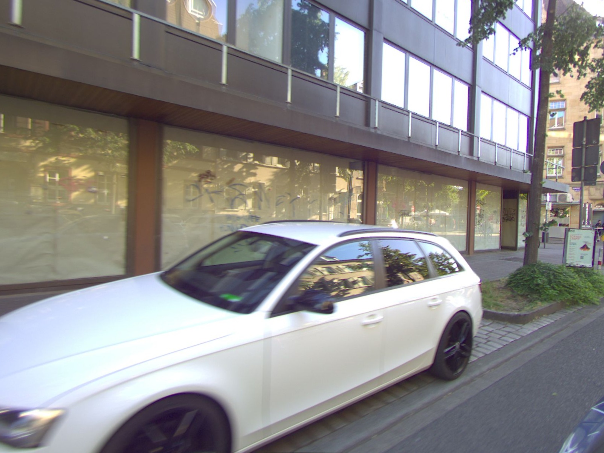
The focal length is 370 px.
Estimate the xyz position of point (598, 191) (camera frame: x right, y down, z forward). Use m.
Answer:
(24.14, -2.75, 30.47)

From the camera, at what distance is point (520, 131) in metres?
18.3

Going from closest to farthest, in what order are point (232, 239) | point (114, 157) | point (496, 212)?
point (232, 239) → point (114, 157) → point (496, 212)

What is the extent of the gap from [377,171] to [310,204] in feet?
8.66

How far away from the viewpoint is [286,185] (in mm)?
8538

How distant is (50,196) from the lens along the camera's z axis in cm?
565

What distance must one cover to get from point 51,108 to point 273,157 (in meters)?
4.10

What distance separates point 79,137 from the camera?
232 inches

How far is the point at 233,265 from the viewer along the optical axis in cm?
372

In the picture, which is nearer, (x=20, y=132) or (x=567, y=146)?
(x=20, y=132)

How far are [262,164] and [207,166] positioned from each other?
4.22 ft

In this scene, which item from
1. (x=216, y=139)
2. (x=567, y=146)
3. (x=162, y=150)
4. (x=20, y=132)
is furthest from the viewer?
(x=567, y=146)

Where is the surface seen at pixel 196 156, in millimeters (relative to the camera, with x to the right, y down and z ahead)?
(-2004, -1289, 7116)

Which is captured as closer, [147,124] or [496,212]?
[147,124]

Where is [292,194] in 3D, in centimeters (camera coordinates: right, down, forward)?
(-22, -71, 866)

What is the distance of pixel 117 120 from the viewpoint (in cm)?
623

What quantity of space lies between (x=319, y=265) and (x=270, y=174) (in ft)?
13.7

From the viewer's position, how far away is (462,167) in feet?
37.3

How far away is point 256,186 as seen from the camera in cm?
801

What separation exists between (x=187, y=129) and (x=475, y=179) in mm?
11343

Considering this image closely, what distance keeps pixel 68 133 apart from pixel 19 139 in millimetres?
623

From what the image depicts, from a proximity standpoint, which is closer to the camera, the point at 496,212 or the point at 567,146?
the point at 496,212

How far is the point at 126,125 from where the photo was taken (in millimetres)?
6279
